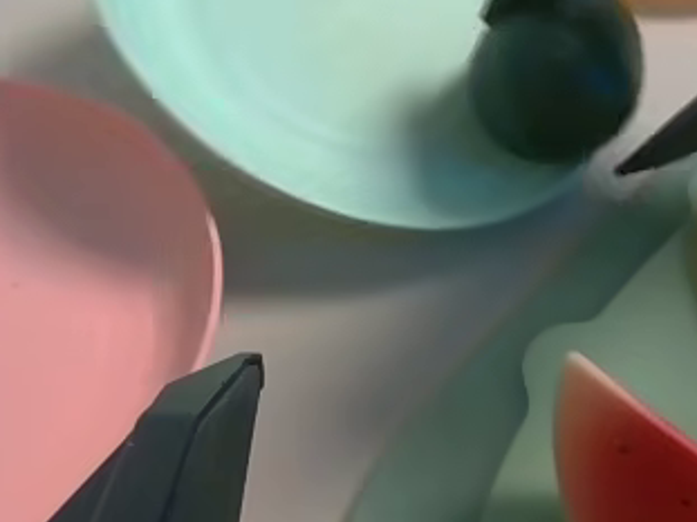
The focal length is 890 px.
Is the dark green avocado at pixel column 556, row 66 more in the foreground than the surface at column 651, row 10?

yes

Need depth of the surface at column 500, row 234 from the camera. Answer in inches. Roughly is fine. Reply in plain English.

The estimated depth of the surface at column 500, row 234 from the camera is 12 in.

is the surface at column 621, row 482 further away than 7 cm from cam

yes

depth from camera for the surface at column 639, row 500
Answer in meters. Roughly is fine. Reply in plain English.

From where the picture was taken, the surface at column 639, row 500 is about 0.17 m away.

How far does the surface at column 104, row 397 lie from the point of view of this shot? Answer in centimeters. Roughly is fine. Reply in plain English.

The surface at column 104, row 397 has a depth from the camera of 28 cm.

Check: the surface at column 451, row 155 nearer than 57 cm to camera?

yes

